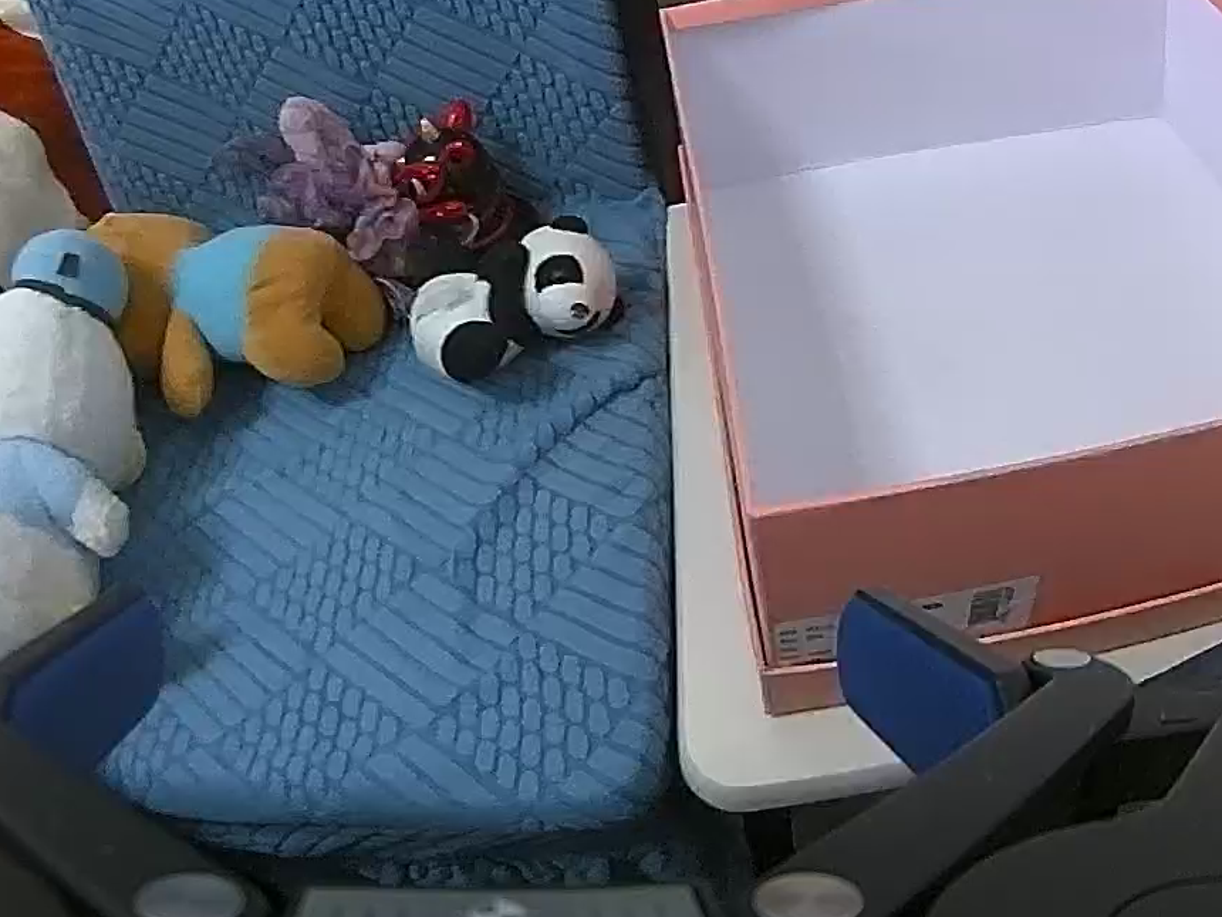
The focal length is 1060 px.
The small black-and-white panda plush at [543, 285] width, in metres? 0.05 metres
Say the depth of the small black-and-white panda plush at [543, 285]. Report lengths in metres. 0.50 metres
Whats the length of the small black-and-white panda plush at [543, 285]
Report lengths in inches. 4 inches
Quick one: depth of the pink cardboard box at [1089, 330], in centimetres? 45 centimetres
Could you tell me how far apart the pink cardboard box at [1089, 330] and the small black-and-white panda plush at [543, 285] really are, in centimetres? 27 centimetres
